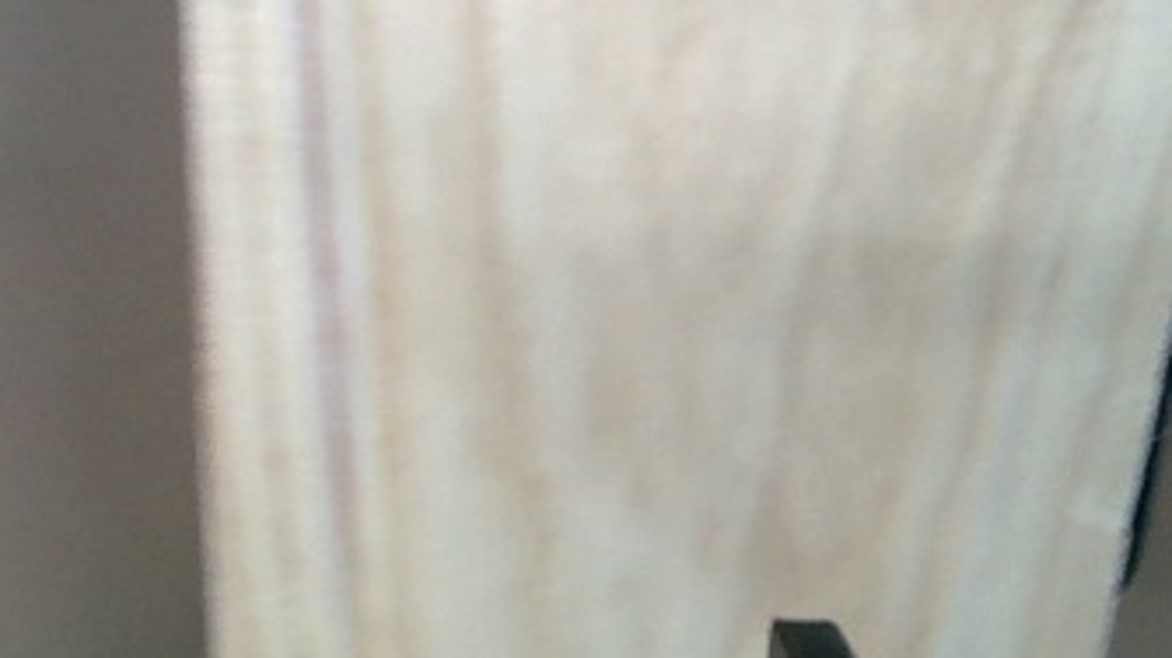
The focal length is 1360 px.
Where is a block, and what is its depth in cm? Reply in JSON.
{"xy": [704, 166], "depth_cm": 34.1}
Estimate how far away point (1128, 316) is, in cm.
35.7
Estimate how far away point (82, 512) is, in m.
0.615
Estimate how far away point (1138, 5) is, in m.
0.329
